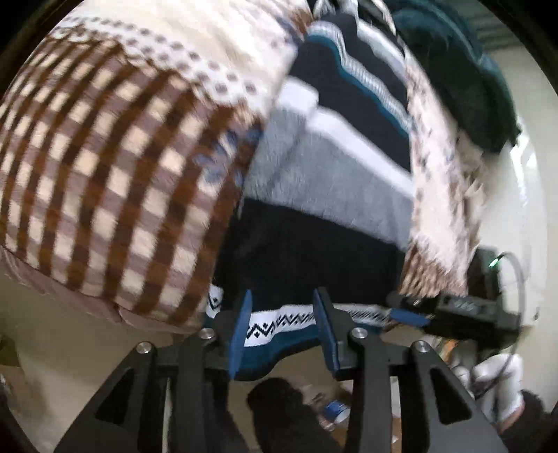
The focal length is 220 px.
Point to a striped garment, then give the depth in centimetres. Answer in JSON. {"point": [324, 222], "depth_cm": 18}
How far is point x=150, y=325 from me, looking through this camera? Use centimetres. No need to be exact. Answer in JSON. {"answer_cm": 16}
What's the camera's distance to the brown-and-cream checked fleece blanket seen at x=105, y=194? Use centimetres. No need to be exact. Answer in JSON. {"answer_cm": 10}
